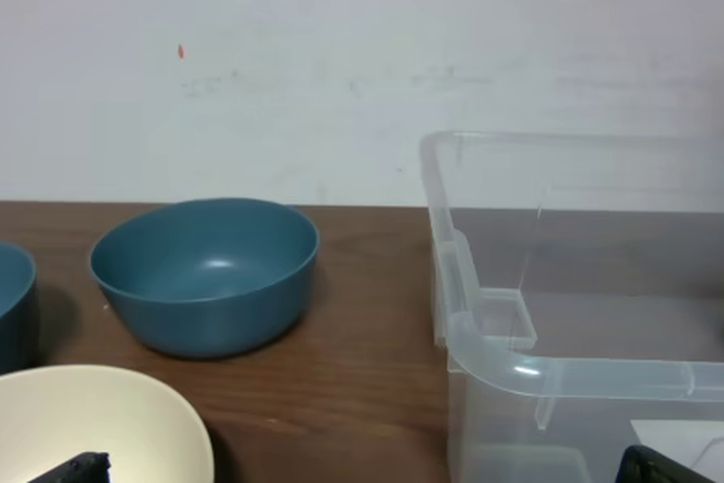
Operator: After exchanging the two side halves of this picture, would the right half contain the blue bowl @ (208, 273)?
Robot: Yes
Operator: If the robot turns its camera a little to the left, does the cream bowl @ (12, 444) move toward the middle of the view?
Robot: Yes
